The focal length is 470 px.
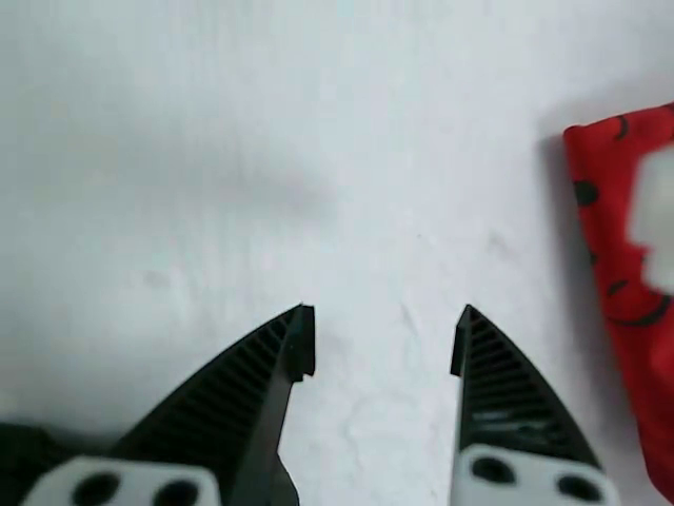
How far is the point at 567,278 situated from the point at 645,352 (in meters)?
0.04

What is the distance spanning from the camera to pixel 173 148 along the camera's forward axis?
175mm

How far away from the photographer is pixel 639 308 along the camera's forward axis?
0.528 ft

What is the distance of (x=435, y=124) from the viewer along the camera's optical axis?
16.9cm

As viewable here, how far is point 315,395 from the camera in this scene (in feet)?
0.64

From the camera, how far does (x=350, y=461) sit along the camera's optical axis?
200mm

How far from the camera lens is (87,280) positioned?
0.615 feet

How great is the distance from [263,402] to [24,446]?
0.15 meters

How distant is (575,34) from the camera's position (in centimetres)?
16.1

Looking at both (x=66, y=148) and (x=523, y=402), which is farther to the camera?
(x=66, y=148)

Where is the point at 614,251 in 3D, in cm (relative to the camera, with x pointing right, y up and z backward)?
(9.4, 0.0, -16.2)

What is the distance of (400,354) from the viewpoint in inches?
7.43

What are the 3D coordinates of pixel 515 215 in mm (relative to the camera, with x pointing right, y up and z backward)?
(66, 14, -175)

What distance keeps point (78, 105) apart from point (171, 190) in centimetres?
4.4

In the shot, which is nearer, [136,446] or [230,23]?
[136,446]

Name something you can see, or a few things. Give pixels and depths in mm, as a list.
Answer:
- white counter (264,158): 174 mm

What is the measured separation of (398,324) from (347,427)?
5.0cm

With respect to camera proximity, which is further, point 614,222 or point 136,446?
point 614,222
